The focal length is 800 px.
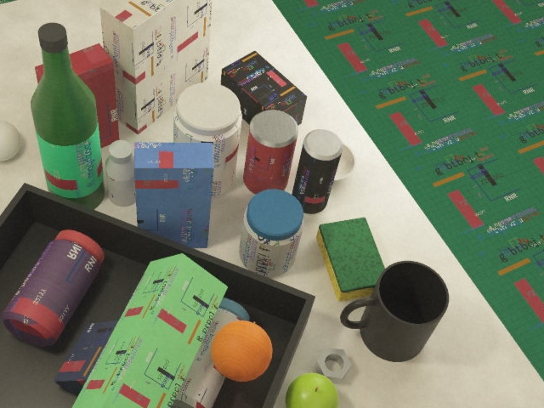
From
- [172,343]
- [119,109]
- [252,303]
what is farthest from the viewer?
[119,109]

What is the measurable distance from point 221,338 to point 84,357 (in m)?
0.166

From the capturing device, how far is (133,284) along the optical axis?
104.5cm

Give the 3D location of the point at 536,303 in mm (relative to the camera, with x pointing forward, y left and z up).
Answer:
(1983, -665, -251)

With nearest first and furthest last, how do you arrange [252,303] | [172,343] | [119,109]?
[172,343]
[252,303]
[119,109]

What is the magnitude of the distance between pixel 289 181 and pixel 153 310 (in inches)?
14.44

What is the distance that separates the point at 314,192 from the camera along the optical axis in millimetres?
1093

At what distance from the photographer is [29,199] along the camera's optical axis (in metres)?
1.041

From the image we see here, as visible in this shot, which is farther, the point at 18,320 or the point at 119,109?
the point at 119,109

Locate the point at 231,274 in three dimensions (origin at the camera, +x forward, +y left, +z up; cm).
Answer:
(99.7, 5.0, -8.8)

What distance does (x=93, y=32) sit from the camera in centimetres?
130.0

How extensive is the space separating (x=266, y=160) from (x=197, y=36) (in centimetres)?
22.8

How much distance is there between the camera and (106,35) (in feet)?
3.502

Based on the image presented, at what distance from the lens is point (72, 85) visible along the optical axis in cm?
92.9

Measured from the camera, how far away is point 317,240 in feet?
3.650

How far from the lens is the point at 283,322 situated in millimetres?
1036

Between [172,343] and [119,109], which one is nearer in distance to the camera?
[172,343]

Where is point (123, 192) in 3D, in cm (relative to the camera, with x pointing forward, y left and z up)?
(108.7, 20.1, 1.6)

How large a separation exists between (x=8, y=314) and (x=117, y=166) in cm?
23.5

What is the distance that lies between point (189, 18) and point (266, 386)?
1.686ft

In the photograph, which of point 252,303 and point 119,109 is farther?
point 119,109

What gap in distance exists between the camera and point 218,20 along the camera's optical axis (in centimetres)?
134.8

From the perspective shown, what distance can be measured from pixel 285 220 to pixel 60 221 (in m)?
0.299
